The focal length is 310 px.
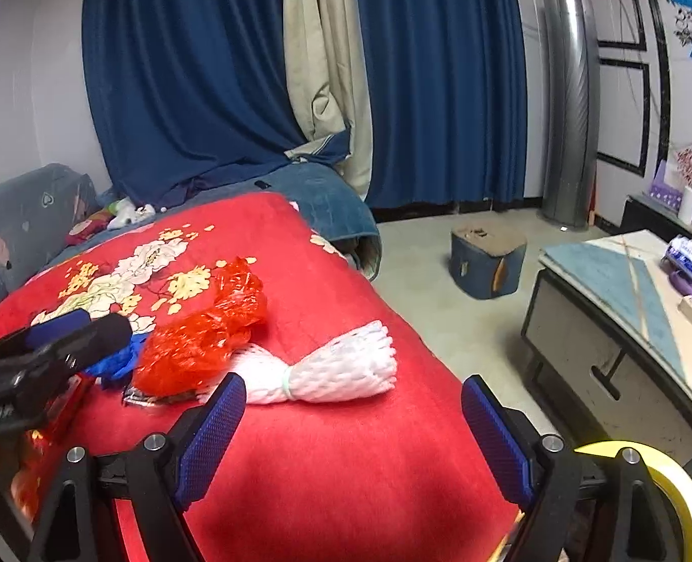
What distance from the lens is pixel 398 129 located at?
163.2 centimetres

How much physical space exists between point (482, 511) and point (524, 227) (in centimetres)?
205.4

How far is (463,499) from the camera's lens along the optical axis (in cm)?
13.1

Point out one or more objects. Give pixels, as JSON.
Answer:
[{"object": "white net", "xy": [336, 370]}]

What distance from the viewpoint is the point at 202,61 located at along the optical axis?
120.1 centimetres

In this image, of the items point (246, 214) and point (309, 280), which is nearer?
point (309, 280)

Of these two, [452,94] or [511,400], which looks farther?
[452,94]

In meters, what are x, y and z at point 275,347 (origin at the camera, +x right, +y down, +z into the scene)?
(-0.059, 0.055, 0.250)

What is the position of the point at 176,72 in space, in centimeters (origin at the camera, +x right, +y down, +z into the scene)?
(-90.1, -112.4, 118.5)

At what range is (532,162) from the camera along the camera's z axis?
72.56 inches

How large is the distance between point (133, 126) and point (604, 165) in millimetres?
2942

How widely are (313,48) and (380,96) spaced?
18.80 inches

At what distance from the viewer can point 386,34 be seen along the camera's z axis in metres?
1.292

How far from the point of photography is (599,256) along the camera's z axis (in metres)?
0.611

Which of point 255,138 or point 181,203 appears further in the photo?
point 255,138

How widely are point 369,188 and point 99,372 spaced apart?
1803 mm

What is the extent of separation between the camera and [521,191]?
6.229 feet

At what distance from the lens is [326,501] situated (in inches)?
5.33
